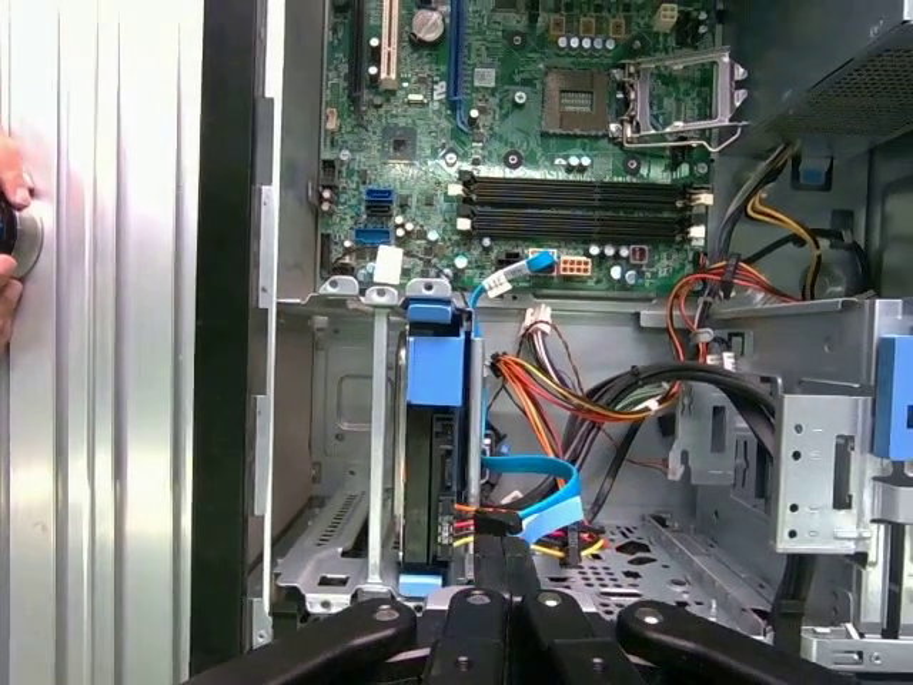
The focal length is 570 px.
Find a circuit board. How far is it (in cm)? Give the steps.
Location: (528, 113)
Edges: (323, 139), (704, 148)
Size in pixels = sqrt((704 - 323)**2 + (148 - 139)**2) = 381 px
True size ~ 24.0 cm
Distance = focal length * true size / size in pixels = 570 * 24.0 / 381 = 35.9 cm
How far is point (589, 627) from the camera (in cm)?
10.4
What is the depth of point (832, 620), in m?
0.231
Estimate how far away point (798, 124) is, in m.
0.314
